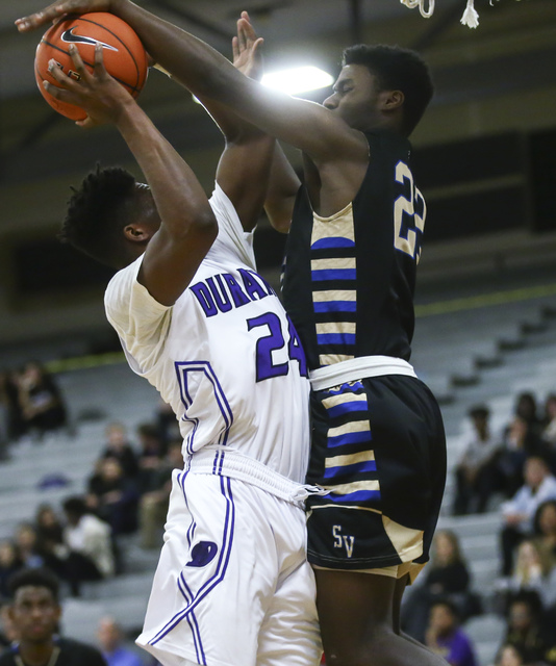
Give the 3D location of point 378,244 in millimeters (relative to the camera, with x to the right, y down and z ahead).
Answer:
(346, -307, 3945)

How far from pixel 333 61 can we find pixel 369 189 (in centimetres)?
1169

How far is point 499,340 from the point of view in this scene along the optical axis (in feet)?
53.4

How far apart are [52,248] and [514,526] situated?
1217 centimetres

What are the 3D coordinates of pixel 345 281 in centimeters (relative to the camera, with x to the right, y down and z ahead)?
(23, -18, 393)

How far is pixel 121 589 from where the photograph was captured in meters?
12.6

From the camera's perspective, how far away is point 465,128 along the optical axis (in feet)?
58.7

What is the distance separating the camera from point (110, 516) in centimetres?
1332

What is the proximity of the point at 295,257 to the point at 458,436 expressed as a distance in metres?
10.1

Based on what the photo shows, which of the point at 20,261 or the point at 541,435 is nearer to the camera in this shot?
the point at 541,435

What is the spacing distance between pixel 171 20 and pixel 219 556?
41.2 ft

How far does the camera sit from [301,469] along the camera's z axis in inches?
156

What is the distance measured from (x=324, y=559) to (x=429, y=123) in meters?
15.1

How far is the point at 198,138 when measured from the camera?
16766 mm

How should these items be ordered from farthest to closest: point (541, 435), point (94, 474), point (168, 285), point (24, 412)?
1. point (24, 412)
2. point (94, 474)
3. point (541, 435)
4. point (168, 285)

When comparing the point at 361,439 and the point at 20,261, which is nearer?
the point at 361,439

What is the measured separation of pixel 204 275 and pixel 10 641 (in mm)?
7423

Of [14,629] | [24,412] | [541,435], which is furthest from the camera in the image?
[24,412]

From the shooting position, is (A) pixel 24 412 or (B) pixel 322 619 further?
(A) pixel 24 412

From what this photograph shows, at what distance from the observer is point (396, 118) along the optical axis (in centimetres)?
414

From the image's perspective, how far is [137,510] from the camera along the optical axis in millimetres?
13508

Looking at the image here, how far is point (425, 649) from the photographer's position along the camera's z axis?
3764 millimetres

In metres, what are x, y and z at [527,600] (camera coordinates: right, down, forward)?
(2.01, 2.16, 9.20)
